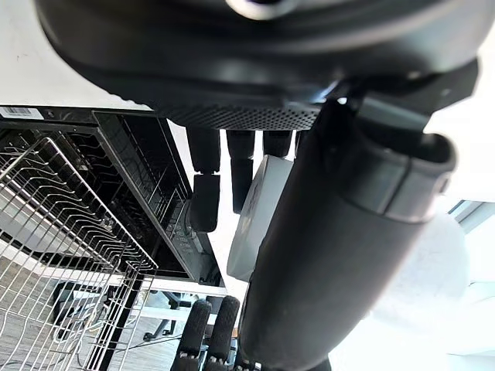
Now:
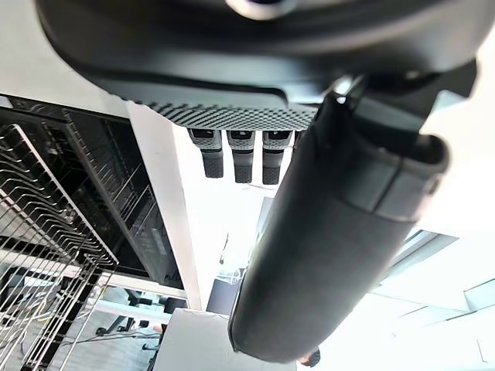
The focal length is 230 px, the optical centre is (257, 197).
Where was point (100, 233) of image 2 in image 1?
[137, 240]
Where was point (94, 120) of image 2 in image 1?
[123, 119]
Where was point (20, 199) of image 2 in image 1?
[61, 213]
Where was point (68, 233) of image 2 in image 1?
[109, 241]
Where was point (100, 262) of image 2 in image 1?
[141, 268]
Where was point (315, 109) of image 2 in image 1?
on the gripper
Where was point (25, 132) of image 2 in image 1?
[57, 146]
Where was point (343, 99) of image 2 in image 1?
on the gripper
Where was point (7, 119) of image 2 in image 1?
[40, 132]
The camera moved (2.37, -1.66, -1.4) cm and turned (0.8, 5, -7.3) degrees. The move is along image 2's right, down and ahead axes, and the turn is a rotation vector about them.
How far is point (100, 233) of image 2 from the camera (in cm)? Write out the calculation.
In image 1: (137, 240)
Lens distortion: small
With the camera's turn undone = (137, 240) rotated by (-0.8, -5, 7.3) degrees = (105, 228)
Shift in x = 105 - 100 = 5 px, too small to triangulate
Depth by eye ~ 51.1 cm
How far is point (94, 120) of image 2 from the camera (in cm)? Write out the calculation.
In image 1: (123, 119)
Lens distortion: small
With the camera's turn undone = (123, 119) rotated by (-0.8, -5, 7.3) degrees = (107, 100)
Shift in y = 100 - 120 = -20 px
Pixels from centre = 100 - 197 = -97 px
Depth = (focal length * move down - pixels from centre * move ahead) / shift = (230 * (-1.66) - (-97) * (-1.4)) / (-20) = (-381.8 - 135.8) / (-20) = -517.6 / (-20) = 25.9 cm
